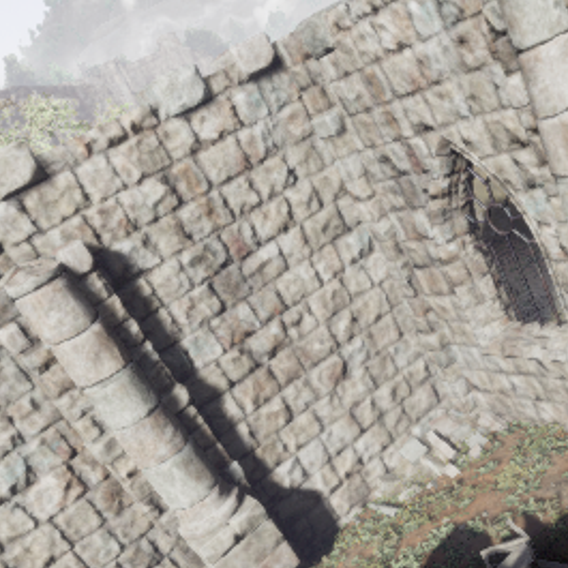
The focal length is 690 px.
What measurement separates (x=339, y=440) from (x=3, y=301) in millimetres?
4974

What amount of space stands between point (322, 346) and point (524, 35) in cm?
547

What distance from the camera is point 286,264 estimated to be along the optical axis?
1033 cm

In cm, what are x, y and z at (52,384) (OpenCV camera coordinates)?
(-262, 125, 866)

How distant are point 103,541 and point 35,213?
4117 mm

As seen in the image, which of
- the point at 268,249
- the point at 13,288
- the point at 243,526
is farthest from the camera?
the point at 268,249

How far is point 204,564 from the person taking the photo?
942 cm

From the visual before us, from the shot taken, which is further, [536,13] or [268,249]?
[268,249]

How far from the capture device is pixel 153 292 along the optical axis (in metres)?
9.50

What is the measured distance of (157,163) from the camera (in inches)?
376

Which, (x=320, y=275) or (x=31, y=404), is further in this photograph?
(x=320, y=275)

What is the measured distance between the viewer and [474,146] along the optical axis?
842cm

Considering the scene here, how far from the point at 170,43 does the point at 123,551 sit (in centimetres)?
5540

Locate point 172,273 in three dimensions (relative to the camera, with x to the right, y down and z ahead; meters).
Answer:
(-1.37, -0.06, 9.61)

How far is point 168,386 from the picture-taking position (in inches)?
364

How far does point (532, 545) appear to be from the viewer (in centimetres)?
745

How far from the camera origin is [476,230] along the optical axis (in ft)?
33.1

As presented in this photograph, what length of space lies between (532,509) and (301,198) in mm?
5505

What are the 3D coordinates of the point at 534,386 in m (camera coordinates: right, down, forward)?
(3.80, 1.53, 9.85)

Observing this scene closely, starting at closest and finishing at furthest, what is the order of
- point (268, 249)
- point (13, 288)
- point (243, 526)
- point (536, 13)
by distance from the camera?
point (536, 13)
point (13, 288)
point (243, 526)
point (268, 249)

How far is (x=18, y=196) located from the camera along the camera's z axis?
887 centimetres

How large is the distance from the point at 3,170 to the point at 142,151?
1.58 metres
